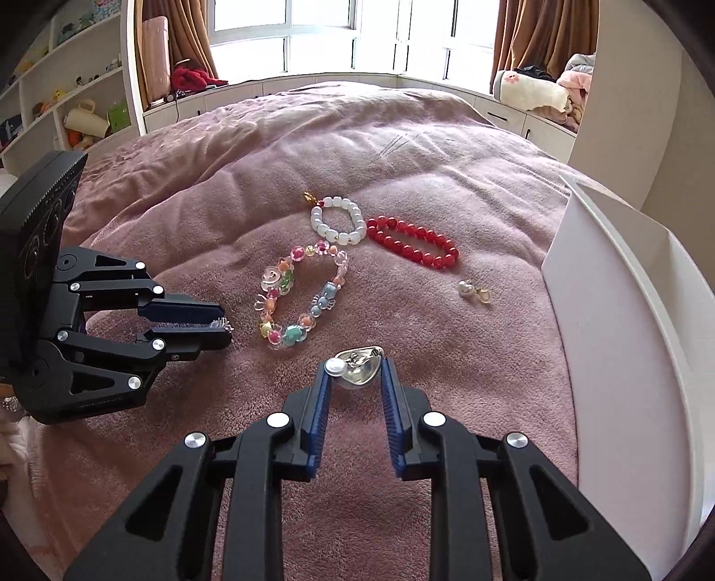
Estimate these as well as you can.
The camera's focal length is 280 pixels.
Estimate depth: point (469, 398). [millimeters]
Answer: 145 mm
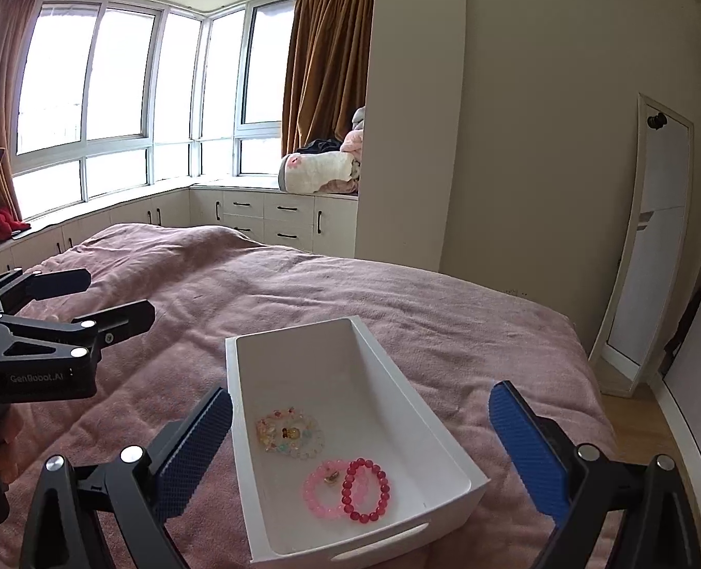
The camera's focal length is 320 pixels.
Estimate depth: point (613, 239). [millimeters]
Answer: 1003 mm
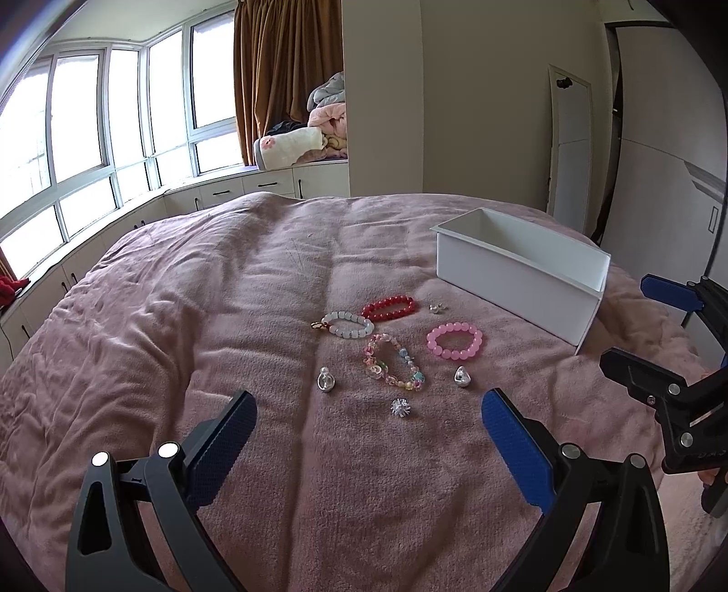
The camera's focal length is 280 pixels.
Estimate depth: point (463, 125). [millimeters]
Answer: 1146 mm
